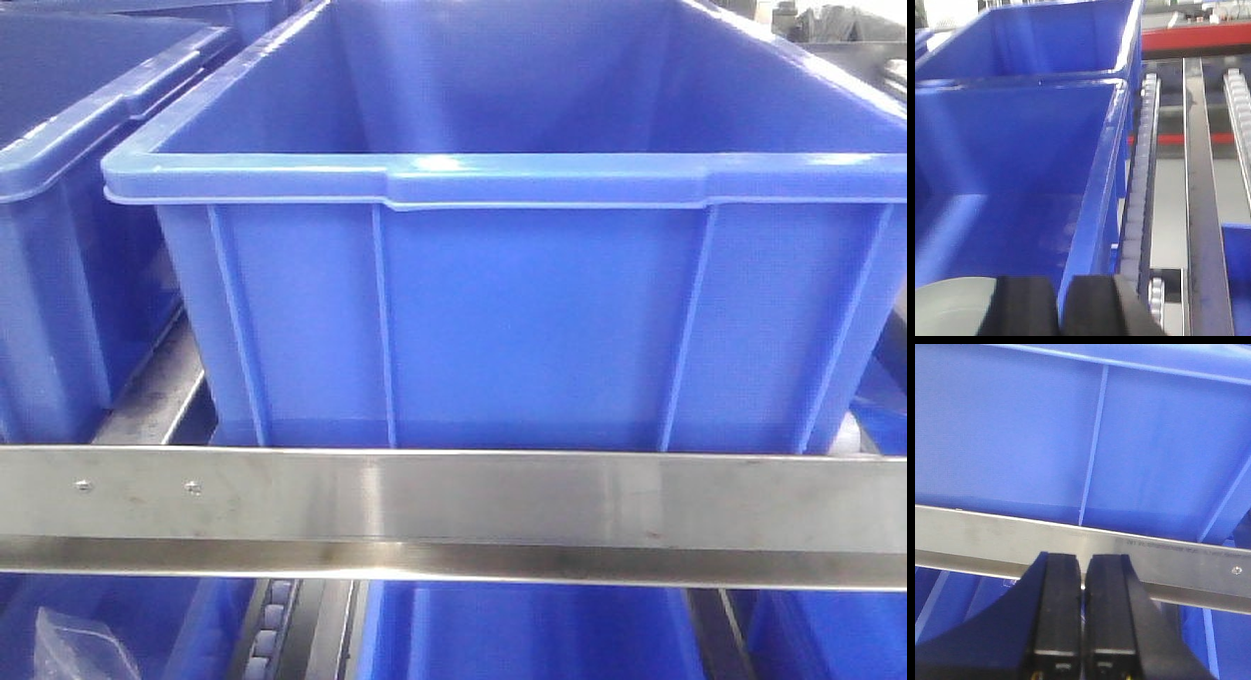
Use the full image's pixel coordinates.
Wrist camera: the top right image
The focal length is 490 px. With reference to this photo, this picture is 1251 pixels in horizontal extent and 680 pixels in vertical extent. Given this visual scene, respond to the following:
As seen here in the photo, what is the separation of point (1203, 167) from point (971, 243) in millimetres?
341

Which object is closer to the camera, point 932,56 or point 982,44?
point 932,56

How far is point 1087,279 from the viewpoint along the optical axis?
0.115 m

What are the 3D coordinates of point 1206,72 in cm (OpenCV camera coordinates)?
(27.4, -21.2, 110.1)

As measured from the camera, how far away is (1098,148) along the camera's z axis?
0.472m

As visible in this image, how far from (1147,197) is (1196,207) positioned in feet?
0.328

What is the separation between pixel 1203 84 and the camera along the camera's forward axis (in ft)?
3.262

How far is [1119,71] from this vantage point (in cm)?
63.4

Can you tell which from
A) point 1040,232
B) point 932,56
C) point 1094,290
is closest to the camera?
point 1094,290

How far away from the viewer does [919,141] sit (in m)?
0.694

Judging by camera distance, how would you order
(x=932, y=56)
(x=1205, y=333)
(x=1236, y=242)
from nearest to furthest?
(x=1205, y=333) < (x=932, y=56) < (x=1236, y=242)

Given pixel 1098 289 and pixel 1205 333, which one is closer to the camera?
pixel 1098 289

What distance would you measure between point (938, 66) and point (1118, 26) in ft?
1.340

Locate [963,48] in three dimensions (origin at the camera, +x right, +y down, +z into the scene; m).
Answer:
(-0.219, -0.219, 0.892)

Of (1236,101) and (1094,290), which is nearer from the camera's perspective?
(1094,290)

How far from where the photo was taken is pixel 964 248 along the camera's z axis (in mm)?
622

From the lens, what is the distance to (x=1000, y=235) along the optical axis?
2.104 ft

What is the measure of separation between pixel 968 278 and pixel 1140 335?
0.409 meters

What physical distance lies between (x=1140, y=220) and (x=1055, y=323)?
0.558m

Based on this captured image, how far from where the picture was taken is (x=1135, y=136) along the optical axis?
0.866 metres

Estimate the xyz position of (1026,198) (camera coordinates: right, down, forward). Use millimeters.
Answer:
(-84, 46, 720)

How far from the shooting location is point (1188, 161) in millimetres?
716

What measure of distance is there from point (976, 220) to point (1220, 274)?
33.9 cm
